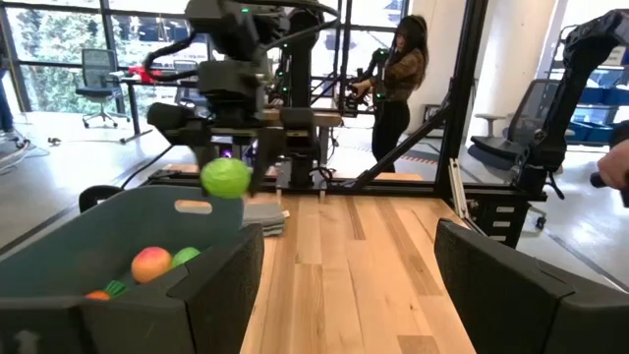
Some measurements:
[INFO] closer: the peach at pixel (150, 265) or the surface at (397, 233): peach at pixel (150, 265)
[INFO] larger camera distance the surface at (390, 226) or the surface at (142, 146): surface at (142, 146)
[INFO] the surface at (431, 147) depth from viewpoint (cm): 365
